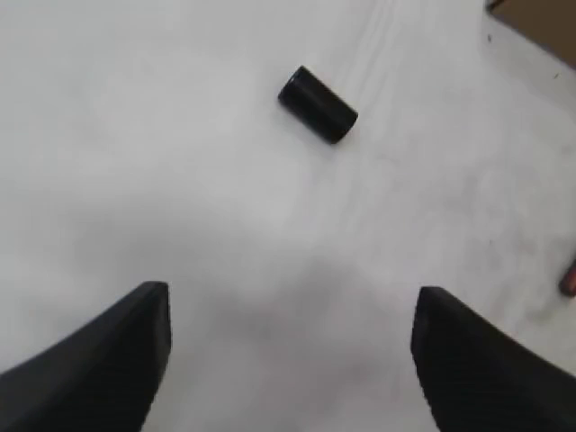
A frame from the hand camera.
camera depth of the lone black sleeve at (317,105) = 19 centimetres
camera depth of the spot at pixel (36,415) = 6 centimetres
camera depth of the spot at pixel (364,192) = 21 centimetres
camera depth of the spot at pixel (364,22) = 22 centimetres
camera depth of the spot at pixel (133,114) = 18 centimetres
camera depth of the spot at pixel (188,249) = 18 centimetres
